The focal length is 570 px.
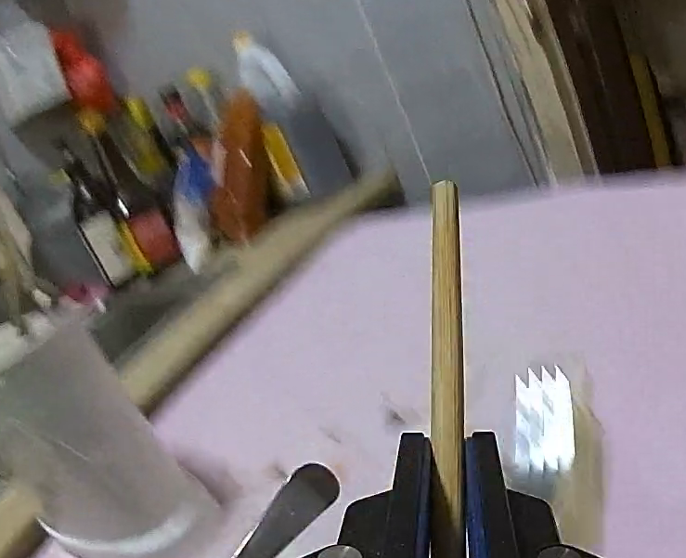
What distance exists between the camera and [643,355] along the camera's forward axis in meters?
0.230

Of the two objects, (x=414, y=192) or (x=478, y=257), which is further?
(x=414, y=192)

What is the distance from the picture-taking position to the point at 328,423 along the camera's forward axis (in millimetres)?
298

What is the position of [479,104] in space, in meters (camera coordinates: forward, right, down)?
(0.669, 0.163, -0.217)

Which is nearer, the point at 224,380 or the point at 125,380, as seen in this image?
the point at 224,380

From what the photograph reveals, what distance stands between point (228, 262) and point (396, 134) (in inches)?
10.86

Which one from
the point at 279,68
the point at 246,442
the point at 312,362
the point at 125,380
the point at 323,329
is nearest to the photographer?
the point at 246,442

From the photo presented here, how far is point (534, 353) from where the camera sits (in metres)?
0.270

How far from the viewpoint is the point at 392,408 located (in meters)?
0.284

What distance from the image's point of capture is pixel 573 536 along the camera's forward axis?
16.9cm

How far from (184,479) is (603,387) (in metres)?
0.202

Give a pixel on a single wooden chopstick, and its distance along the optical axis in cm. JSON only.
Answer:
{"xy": [446, 315], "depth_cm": 13.4}

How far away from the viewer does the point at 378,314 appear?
1.264 feet

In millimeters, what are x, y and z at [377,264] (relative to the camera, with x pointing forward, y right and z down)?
(465, 28, -12)

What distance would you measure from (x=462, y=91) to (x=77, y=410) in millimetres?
592

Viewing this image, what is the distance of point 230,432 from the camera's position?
338mm

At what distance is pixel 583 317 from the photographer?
0.276 meters

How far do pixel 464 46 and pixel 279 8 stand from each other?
0.271m
